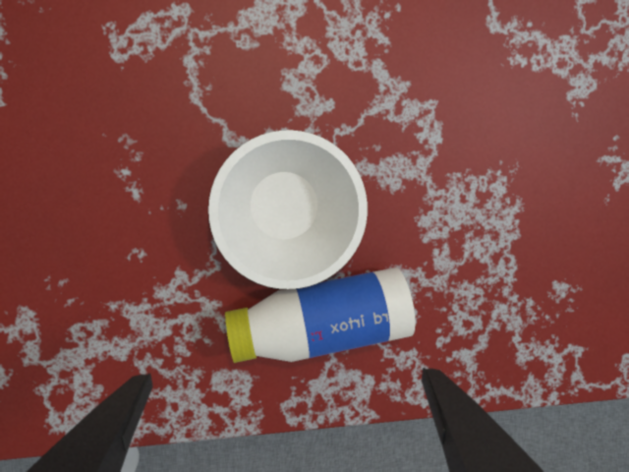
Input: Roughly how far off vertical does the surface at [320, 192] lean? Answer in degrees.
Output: 30
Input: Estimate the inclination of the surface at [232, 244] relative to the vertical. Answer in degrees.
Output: 25
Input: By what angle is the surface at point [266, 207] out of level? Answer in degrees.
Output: 0
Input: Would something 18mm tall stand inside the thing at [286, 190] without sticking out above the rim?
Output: yes
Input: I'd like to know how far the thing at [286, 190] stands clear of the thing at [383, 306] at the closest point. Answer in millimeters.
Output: 9
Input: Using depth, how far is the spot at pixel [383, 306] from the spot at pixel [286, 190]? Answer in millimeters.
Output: 91
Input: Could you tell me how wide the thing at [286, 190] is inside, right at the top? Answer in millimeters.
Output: 77
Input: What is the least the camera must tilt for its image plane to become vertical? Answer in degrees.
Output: 78
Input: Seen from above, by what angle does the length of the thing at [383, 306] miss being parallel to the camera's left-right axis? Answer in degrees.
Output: 9
